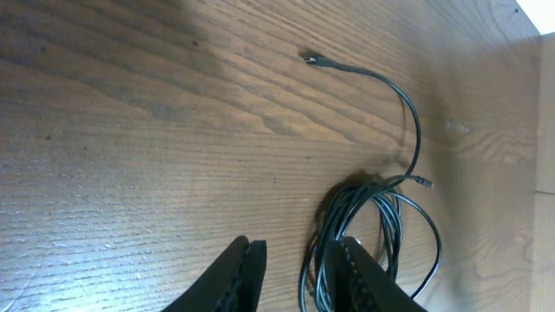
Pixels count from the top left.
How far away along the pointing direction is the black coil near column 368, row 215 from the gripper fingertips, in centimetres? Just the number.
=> 17.9
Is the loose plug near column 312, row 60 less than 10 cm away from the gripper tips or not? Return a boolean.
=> false
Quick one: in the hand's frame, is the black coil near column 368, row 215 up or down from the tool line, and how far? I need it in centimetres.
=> down by 12.9
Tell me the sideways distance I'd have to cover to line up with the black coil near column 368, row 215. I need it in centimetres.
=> right by 7.7
